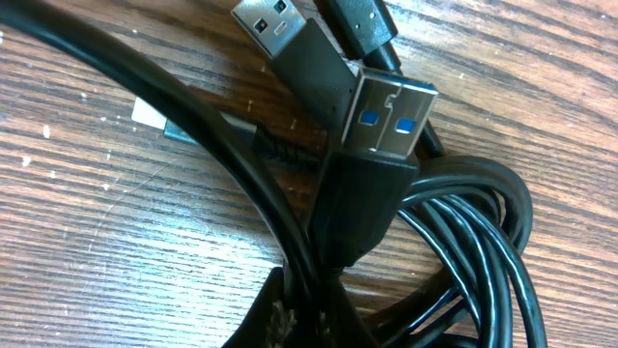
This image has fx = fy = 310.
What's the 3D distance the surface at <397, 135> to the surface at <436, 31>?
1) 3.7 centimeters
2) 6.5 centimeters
1)
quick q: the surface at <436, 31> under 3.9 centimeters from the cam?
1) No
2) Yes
1)
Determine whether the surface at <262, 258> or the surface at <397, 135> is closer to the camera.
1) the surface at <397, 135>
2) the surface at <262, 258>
1)
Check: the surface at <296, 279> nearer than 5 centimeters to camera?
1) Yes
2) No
2)
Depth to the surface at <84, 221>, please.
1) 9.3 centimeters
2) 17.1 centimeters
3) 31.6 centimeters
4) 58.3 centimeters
1)
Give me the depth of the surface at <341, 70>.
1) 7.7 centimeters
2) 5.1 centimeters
1)
